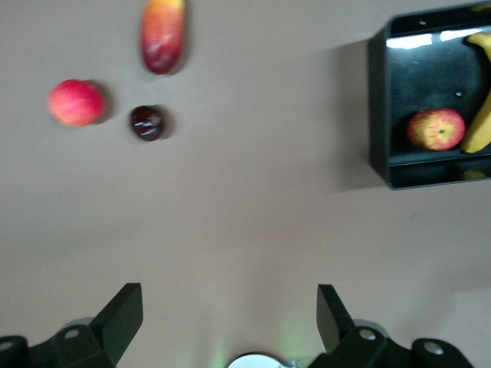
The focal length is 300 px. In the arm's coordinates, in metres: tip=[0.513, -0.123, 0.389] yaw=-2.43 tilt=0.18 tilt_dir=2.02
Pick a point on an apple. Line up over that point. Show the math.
Apple: at (435, 129)
Spot straight below the gripper: (252, 164)
Error right in the picture ≈ 0.286 m
Error up in the picture ≈ 0.064 m
Picture right, in the arm's axes = (cos(yaw), sin(yaw)) = (cos(-2.43), sin(-2.43)) = (-0.757, -0.653)
Picture up, in the arm's axes = (-sin(yaw), cos(yaw)) = (0.653, -0.757)
Move = error right × picture right + error up × picture up = 0.286 × (-0.757, -0.653) + 0.064 × (0.653, -0.757) = (-0.175, -0.235) m
New position = tip + move = (0.513, -0.123) + (-0.175, -0.235) = (0.338, -0.358) m
Length of the move = √((-0.175)² + (-0.235)²) = 0.293 m
Lined up before moving (within 0.02 m)? 0.293 ≥ 0.02, so no
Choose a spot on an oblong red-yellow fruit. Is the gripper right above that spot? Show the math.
Oblong red-yellow fruit: at (163, 18)
Spot straight below the gripper: (252, 164)
Error right in the picture ≈ -0.128 m
Error up in the picture ≈ 0.233 m
Picture right, in the arm's axes = (cos(yaw), sin(yaw)) = (cos(-2.43), sin(-2.43)) = (-0.757, -0.653)
Picture up, in the arm's axes = (-sin(yaw), cos(yaw)) = (0.653, -0.757)
Move = error right × picture right + error up × picture up = -0.128 × (-0.757, -0.653) + 0.233 × (0.653, -0.757) = (0.249, -0.093) m
New position = tip + move = (0.513, -0.123) + (0.249, -0.093) = (0.762, -0.216) m
Length of the move = √(0.249² + (-0.093)²) = 0.266 m
Lined up (within 0.02 m)? 0.266 ≥ 0.02, so no
